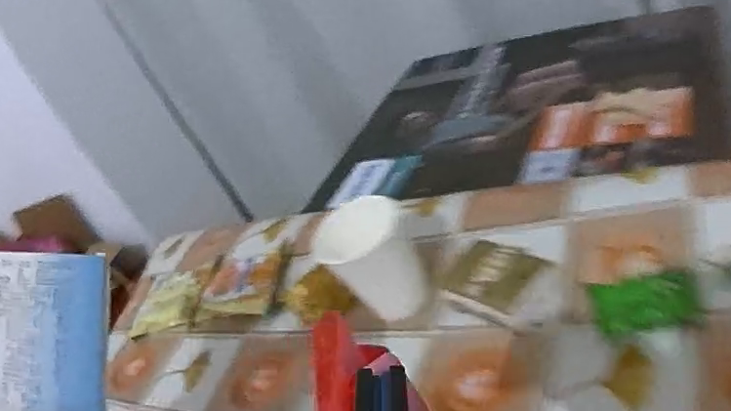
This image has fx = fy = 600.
### Working leftmost-first in the camera view, which should be grasped before the other, the green packet at pixel (645, 305) or the tipped white paper cup?
the tipped white paper cup

### To shift the view from the tipped white paper cup toward the green packet at pixel (645, 305), should the camera pan right or left?
right

